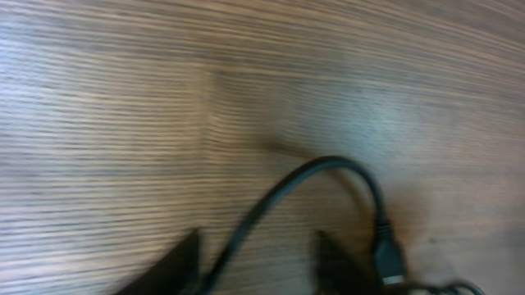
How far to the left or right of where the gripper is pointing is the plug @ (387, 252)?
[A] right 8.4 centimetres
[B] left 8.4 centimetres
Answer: [A] right 8.4 centimetres
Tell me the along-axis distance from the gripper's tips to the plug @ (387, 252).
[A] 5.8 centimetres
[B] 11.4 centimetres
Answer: [A] 5.8 centimetres
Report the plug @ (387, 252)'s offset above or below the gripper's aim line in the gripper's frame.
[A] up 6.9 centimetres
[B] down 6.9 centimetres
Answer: [B] down 6.9 centimetres
